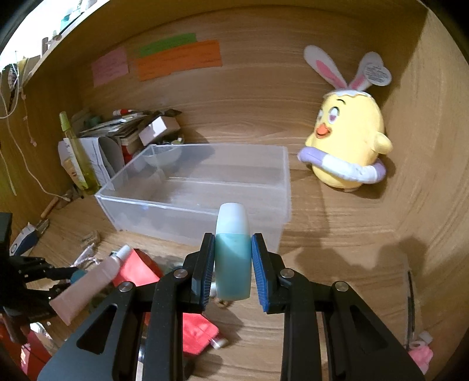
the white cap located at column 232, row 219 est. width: 0.022 m
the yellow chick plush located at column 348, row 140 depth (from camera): 0.217 m
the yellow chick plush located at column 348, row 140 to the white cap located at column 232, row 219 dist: 0.216 m
